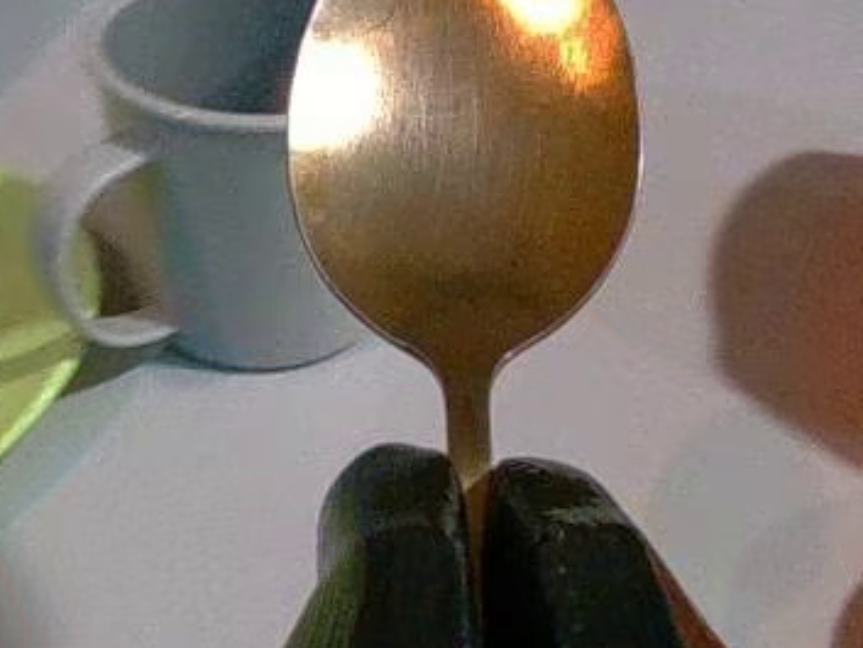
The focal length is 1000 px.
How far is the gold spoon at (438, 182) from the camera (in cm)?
11.5
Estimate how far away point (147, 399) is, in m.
0.251
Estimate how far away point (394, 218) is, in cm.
11.5
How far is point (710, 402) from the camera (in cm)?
26.8
